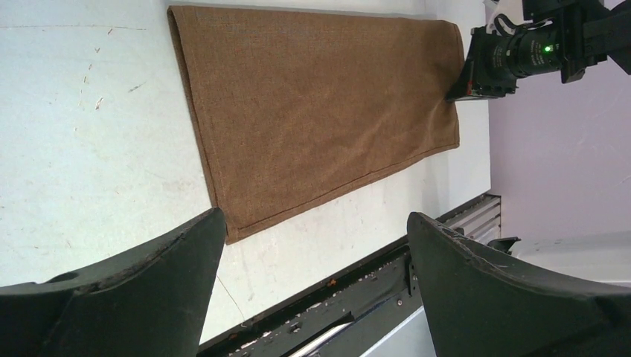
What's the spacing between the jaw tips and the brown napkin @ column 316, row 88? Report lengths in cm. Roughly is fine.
Around 29 centimeters to the brown napkin @ column 316, row 88.

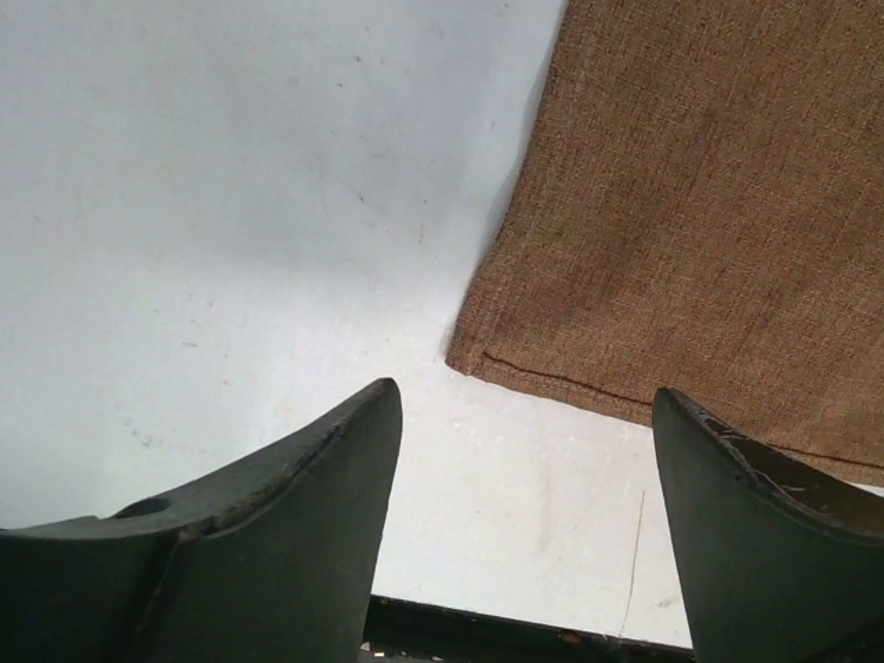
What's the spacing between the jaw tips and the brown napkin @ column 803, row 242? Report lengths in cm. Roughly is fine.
Around 11 centimeters to the brown napkin @ column 803, row 242.

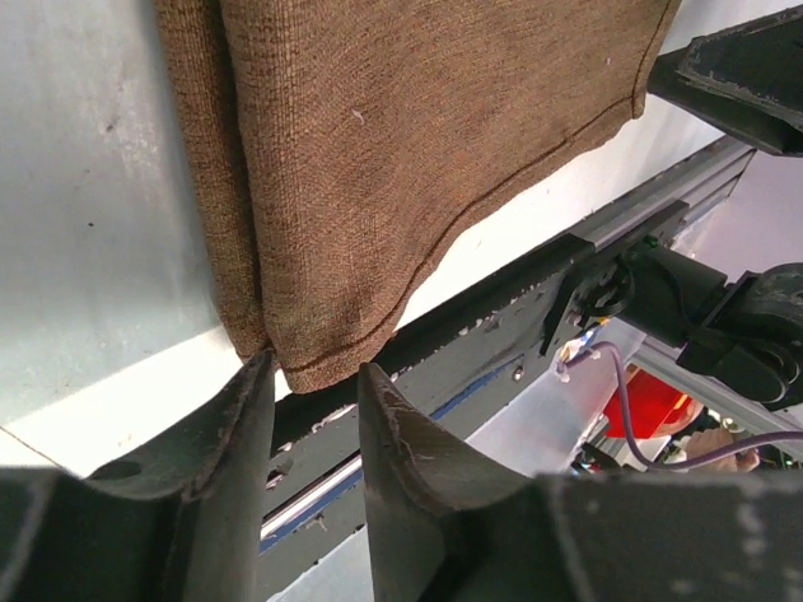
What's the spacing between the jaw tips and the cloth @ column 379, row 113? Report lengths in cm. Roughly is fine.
Around 7 centimeters to the cloth @ column 379, row 113.

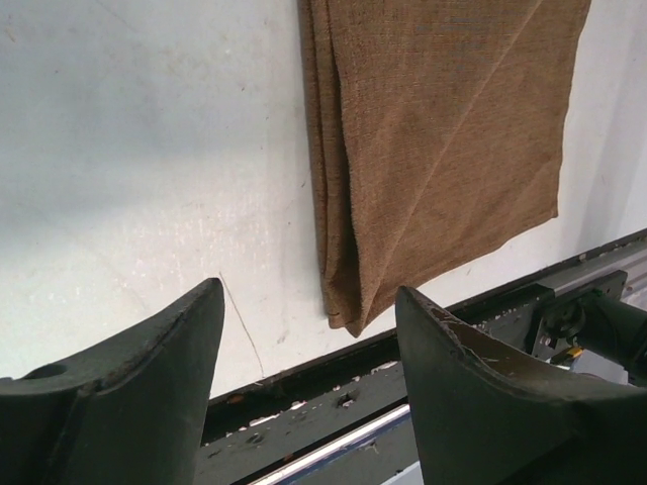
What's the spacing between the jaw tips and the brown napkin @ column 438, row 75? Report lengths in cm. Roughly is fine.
Around 16 centimeters to the brown napkin @ column 438, row 75.

